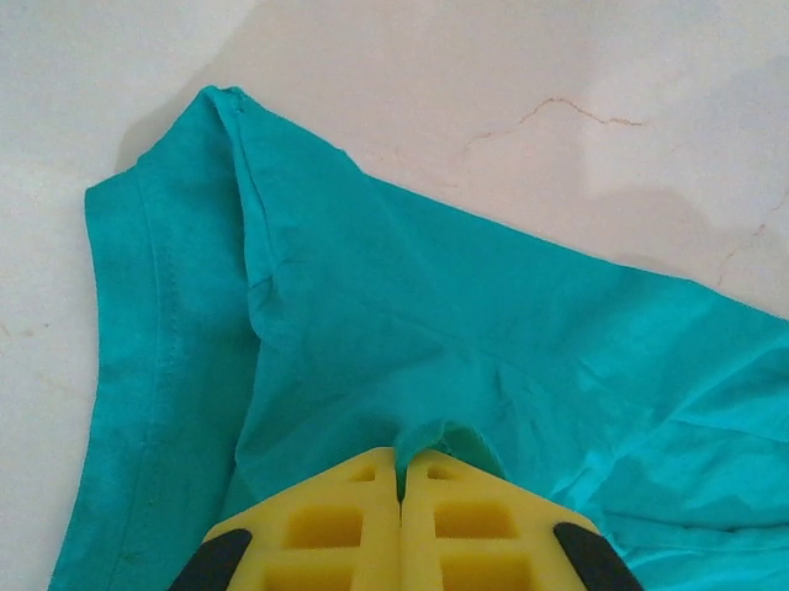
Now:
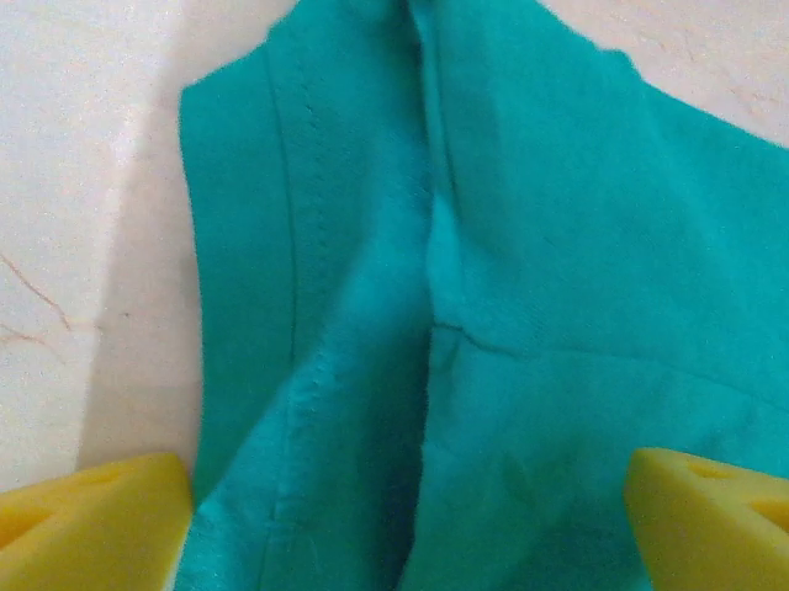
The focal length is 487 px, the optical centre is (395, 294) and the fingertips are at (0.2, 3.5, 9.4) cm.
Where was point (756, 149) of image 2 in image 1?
[436, 207]
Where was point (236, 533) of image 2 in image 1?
[121, 449]
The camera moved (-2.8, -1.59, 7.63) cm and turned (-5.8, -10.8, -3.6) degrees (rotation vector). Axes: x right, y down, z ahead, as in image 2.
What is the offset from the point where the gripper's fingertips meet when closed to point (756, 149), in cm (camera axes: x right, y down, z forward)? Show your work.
Match in image 1: (436, 207)
Lens distortion: small
Without the rotation = (436, 207) rotated by (5.8, 10.8, 3.6) degrees = (541, 157)
Shift in x = 541 − 756 = -215 px
Pixels from centre = 541 − 395 = 146 px
Depth = (focal length × move right − pixels from centre × move ahead) / shift = (487 × (-2.8) − 146 × 7.63) / (-215) = (-1363.6 − 1113.98) / (-215) = -2477.58 / (-215) = 11.5 cm
Right of the camera ≈ 8.7 cm
Down from the camera ≈ -3.5 cm
Offset = (right, down, depth) − fingertips = (8.7, -3.5, 11.5) − (0.2, 3.5, 9.4) = (8.5, -7.0, 2.1) cm
Between the fingers? no
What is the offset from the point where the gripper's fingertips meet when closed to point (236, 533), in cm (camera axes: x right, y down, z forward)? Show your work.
Match in image 1: (121, 449)
Lens distortion: small
Without the rotation = (121, 449) rotated by (5.8, 10.8, 3.6) degrees = (230, 373)
Shift in y = 373 − 533 = -160 px
Pixels from centre = 373 − 294 = 79 px
Depth = (focal length × move down − pixels from centre × move ahead) / shift = (487 × (-1.59) − 79 × 7.63) / (-160) = (-774.33 − 602.77) / (-160) = -1377.1 / (-160) = 8.6 cm
Right of the camera = (x − centre x) × depth / focal length = (236 − 395) × 8.6 / 487 = -2.8 cm
Down from the camera = (y − centre y) × depth / focal length = (533 − 294) × 8.6 / 487 = 4.2 cm
Offset = (right, down, depth) − fingertips = (-2.8, 4.2, 8.6) − (0.2, 3.5, 9.4) = (-3.0, 0.7, -0.8) cm
Between the fingers? maybe
